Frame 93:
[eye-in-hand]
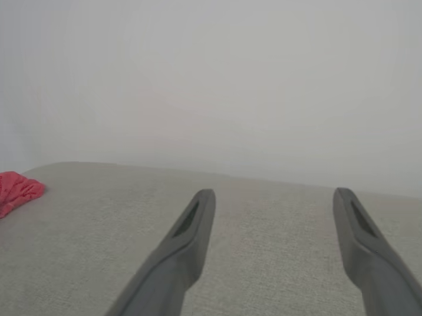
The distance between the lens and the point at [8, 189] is 50 centimetres.
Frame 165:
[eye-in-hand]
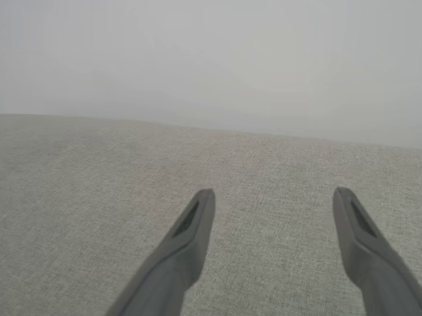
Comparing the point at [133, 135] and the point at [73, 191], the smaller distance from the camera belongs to the point at [73, 191].
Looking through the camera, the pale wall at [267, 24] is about 40 centimetres away.
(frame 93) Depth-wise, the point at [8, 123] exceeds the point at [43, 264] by 60 centimetres.
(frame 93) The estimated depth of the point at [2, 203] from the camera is 49 centimetres.
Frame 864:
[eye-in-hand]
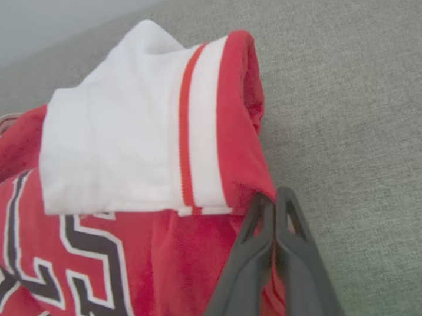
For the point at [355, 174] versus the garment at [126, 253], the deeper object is the point at [355, 174].
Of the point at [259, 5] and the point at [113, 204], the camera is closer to the point at [113, 204].
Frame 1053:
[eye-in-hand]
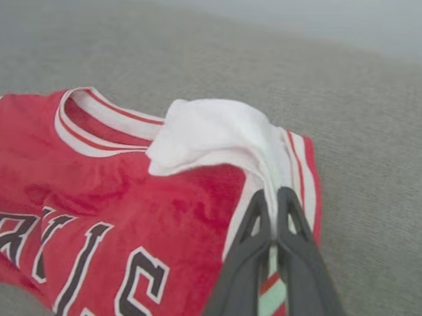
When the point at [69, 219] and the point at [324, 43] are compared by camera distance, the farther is the point at [324, 43].
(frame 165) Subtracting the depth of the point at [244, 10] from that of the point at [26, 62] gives 25 centimetres.
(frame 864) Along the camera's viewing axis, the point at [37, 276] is 14 centimetres out.
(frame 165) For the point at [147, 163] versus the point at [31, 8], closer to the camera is the point at [147, 163].
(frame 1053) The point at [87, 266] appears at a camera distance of 17 centimetres.
